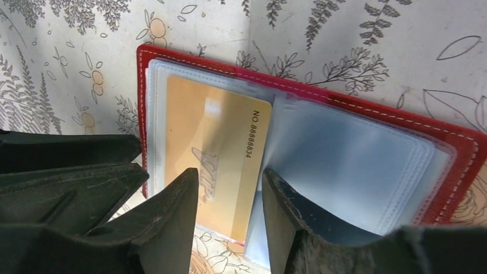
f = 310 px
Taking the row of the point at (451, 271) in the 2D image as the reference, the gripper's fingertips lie above it.
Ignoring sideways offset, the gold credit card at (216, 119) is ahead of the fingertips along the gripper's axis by 22 millimeters.
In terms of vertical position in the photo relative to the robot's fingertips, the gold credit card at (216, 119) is further up.
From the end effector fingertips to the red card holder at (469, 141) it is 97 millimeters.
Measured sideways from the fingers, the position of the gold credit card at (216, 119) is 6 millimeters to the left.
